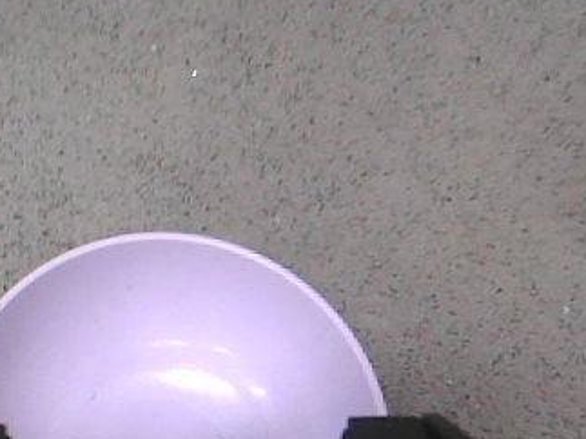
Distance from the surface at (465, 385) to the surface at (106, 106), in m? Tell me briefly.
Around 0.193 metres.
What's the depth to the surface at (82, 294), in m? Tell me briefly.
Around 0.294 metres.
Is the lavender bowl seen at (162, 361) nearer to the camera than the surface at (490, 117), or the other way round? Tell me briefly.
Should be the lavender bowl seen at (162, 361).
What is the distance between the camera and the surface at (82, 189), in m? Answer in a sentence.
The camera is 0.372 metres from the surface at (82, 189).
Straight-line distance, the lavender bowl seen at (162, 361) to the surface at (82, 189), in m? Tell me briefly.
Estimated: 0.095 metres.
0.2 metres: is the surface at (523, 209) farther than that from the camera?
Yep
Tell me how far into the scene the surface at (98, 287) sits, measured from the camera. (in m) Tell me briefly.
0.297 metres or so.
